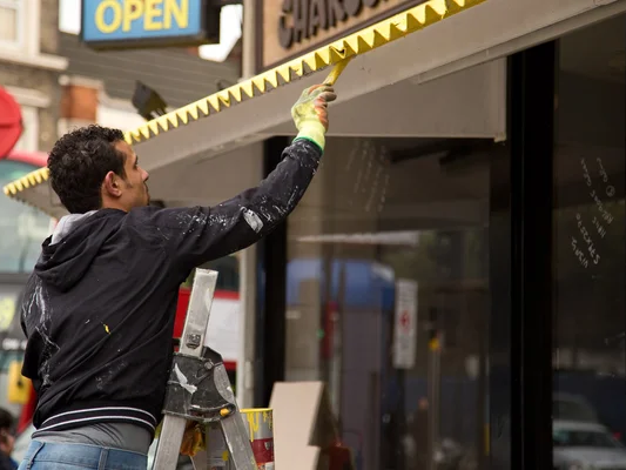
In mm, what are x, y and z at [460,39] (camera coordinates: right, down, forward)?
(515, -681, 7089)

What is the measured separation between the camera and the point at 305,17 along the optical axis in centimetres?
1043

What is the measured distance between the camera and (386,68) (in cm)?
755

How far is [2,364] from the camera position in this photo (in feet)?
81.4

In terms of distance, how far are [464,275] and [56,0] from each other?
38.9 metres

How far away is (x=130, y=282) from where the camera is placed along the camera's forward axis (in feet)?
17.0

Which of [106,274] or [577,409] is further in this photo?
[577,409]

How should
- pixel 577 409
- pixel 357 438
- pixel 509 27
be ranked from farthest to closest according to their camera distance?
pixel 357 438 → pixel 577 409 → pixel 509 27

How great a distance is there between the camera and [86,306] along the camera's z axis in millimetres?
5178

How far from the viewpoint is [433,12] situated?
588cm

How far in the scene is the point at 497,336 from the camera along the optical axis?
8.83 meters

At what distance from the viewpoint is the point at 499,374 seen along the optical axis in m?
8.73

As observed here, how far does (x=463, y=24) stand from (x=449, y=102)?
2099mm

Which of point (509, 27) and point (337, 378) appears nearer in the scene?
point (509, 27)

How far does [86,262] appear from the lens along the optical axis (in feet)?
17.2

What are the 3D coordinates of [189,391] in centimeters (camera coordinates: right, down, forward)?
(-32, 40, 524)

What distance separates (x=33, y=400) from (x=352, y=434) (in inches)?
538

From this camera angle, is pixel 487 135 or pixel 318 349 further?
pixel 318 349

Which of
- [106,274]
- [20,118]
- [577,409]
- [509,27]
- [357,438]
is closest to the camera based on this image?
[106,274]

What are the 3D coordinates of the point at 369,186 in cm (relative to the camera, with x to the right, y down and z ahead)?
(31, -27, 1137)

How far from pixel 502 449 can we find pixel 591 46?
174 cm

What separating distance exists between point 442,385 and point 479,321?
37.2 inches

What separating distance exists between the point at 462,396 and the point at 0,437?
5.88 meters
